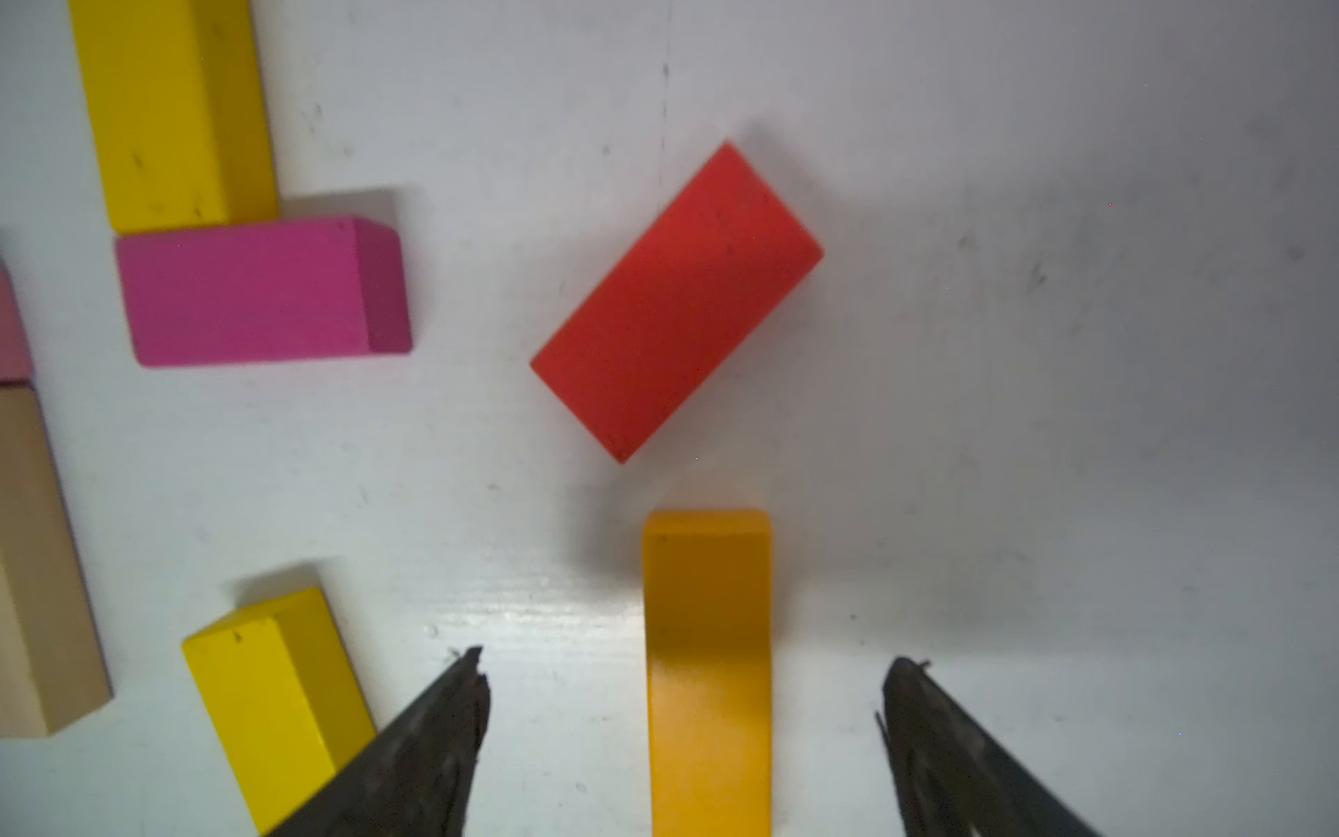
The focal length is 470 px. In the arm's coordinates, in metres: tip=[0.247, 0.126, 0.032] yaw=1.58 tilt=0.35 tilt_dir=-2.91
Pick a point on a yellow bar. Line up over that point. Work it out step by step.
Yellow bar: at (704, 550)
Spot straight below the gripper: (696, 650)
Offset right in the image ≈ 0.002 m
Offset up in the image ≈ 0.022 m
Image right, in the arm's axes = (cos(yaw), sin(yaw)) = (cos(1.58), sin(1.58)) = (-0.009, 1.000)
Image up, in the arm's axes = (-sin(yaw), cos(yaw)) = (-1.000, -0.009)
Move = offset right * image right + offset up * image up = 0.002 * (-0.009, 1.000) + 0.022 * (-1.000, -0.009) = (-0.022, 0.002) m
New position = tip + move = (0.247, 0.126) + (-0.022, 0.002) = (0.225, 0.128) m
Distance to move = sqrt((-0.022)^2 + 0.002^2) = 0.022 m
Lined up before moving (within 0.02 m)? 0.022 >= 0.02, so no
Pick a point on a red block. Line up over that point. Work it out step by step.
Red block: at (727, 251)
Spot straight below the gripper: (696, 650)
Offset right in the image ≈ 0.006 m
Offset up in the image ≈ 0.081 m
Image right, in the arm's axes = (cos(yaw), sin(yaw)) = (cos(1.58), sin(1.58)) = (-0.009, 1.000)
Image up, in the arm's axes = (-sin(yaw), cos(yaw)) = (-1.000, -0.009)
Move = offset right * image right + offset up * image up = 0.006 * (-0.009, 1.000) + 0.081 * (-1.000, -0.009) = (-0.081, 0.005) m
New position = tip + move = (0.247, 0.126) + (-0.081, 0.005) = (0.166, 0.131) m
Distance to move = sqrt((-0.081)^2 + 0.005^2) = 0.081 m
Lined up before moving (within 0.02 m)? 0.081 >= 0.02, so no
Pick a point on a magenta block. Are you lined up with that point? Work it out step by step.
Magenta block: at (286, 289)
Spot straight below the gripper: (696, 650)
Offset right in the image ≈ -0.092 m
Offset up in the image ≈ 0.075 m
Image right, in the arm's axes = (cos(yaw), sin(yaw)) = (cos(1.58), sin(1.58)) = (-0.009, 1.000)
Image up, in the arm's axes = (-sin(yaw), cos(yaw)) = (-1.000, -0.009)
Move = offset right * image right + offset up * image up = -0.092 * (-0.009, 1.000) + 0.075 * (-1.000, -0.009) = (-0.074, -0.093) m
New position = tip + move = (0.247, 0.126) + (-0.074, -0.093) = (0.173, 0.033) m
Distance to move = sqrt((-0.074)^2 + (-0.093)^2) = 0.119 m
Lined up (within 0.02 m)? 0.119 >= 0.02, so no
